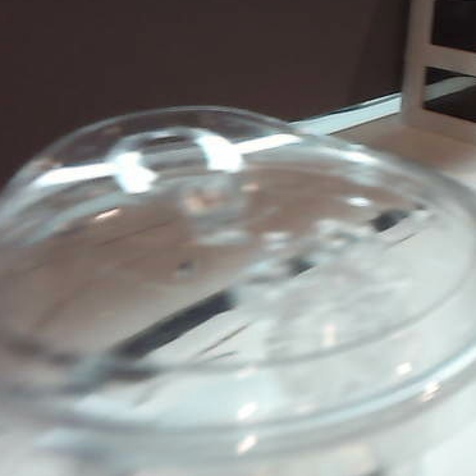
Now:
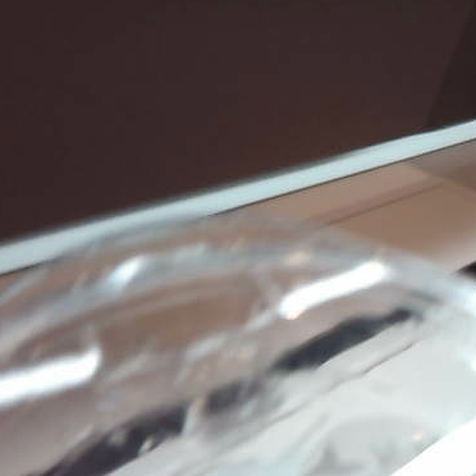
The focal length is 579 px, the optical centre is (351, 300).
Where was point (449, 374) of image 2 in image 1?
[380, 291]
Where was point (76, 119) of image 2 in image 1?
[33, 96]
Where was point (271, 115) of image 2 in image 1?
[208, 92]
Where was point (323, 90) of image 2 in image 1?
[252, 68]
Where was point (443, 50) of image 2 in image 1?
[357, 32]
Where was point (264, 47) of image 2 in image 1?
[197, 30]
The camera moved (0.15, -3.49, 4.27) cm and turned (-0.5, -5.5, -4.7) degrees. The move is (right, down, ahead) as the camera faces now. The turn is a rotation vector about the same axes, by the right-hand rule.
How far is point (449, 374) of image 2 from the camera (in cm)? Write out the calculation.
Same point in image 1: (380, 291)
Lens distortion: small
With the camera's turn undone = (380, 291) rotated by (0.5, 5.5, 4.7) degrees = (437, 291)
Shift in y = 291 − 374 = -83 px
Pixels from centre = 291 − 300 = -9 px
Depth = (focal length × move down − pixels from centre × move ahead) ÷ shift = (579 × (-3.49) − (-9) × 4.27) ÷ (-83) = (-2020.71 − (-38.43)) ÷ (-83) = -1982.28 ÷ (-83) = 23.9 cm
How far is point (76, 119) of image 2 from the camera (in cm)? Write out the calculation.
Same point in image 1: (33, 96)
Lens distortion: small
With the camera's turn undone = (33, 96) rotated by (0.5, 5.5, 4.7) degrees = (118, 77)
Shift in x = 118 − 76 = 42 px
Pixels from centre = 118 − 351 = -233 px
Depth = (focal length × move right − pixels from centre × move ahead) ÷ shift = (579 × 0.15 − (-233) × 4.27) ÷ 42 = (86.85 − (-994.91)) ÷ 42 = 1081.76 ÷ 42 = 25.8 cm
